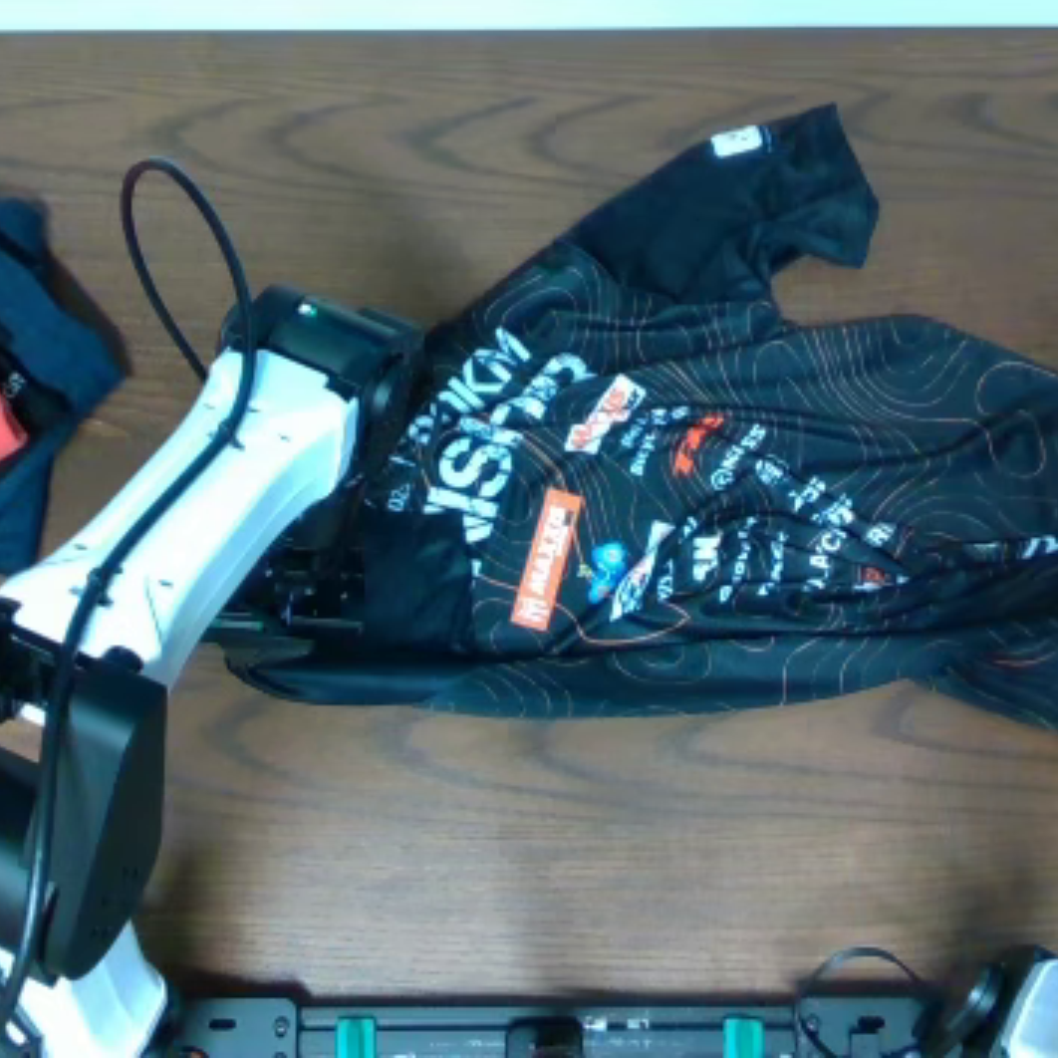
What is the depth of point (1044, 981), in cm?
66.9
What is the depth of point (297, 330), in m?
0.601
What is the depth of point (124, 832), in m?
0.470
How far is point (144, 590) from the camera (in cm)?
48.4
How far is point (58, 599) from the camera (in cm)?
47.3
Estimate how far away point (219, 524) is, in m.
0.515
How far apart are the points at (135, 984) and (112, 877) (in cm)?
20.5
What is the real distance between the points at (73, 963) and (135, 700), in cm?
10.3
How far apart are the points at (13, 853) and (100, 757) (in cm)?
5.9
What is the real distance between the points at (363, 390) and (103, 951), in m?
0.248
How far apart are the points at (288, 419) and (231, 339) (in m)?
0.056
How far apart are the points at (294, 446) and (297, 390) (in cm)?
3.1
